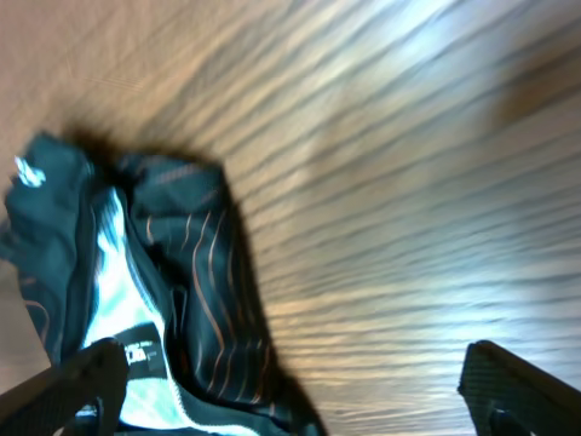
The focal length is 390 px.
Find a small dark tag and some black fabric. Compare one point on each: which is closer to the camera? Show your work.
Small dark tag: at (141, 339), depth ≈ 21.0 cm
Black fabric: at (183, 224), depth ≈ 18.4 cm
Comparison: 18.4 < 21.0
Answer: black fabric
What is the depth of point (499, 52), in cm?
12.0
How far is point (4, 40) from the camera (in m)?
0.21
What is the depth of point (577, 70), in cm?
11.4
